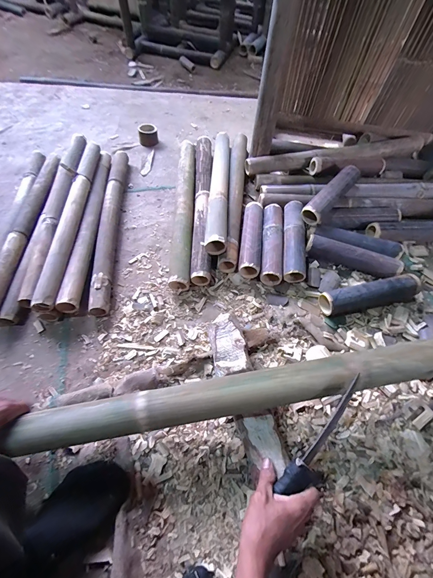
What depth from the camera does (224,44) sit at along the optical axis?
77.79 inches

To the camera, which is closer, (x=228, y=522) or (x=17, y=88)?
(x=228, y=522)

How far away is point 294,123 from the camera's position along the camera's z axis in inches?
42.19

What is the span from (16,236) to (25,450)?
53.1 cm

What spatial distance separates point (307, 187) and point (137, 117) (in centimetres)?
78.2

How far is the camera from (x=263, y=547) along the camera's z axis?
37.4cm

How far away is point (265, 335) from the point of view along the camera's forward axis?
25.90 inches

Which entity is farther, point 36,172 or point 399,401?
point 36,172

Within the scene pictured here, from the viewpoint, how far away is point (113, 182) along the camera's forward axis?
35.11 inches

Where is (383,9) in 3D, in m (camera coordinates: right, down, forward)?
(0.467, -0.780, 0.776)

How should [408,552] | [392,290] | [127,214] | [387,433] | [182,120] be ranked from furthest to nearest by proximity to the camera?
[182,120]
[127,214]
[392,290]
[387,433]
[408,552]

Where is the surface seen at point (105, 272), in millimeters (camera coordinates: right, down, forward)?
(-287, -43, 721)

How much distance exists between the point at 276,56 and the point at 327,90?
335mm

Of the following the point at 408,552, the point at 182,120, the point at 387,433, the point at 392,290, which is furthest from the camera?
the point at 182,120

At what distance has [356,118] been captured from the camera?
1.024m

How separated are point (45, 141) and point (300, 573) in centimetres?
143.0

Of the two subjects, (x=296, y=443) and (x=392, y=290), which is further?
(x=392, y=290)

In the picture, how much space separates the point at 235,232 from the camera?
0.795m

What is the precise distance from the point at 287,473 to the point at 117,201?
2.693ft

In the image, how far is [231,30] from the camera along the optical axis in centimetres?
197.8

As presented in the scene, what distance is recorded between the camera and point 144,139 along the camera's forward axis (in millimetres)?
1089

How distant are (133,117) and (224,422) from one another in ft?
4.009

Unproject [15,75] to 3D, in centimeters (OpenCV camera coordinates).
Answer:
(-122.6, -129.5, 169.3)
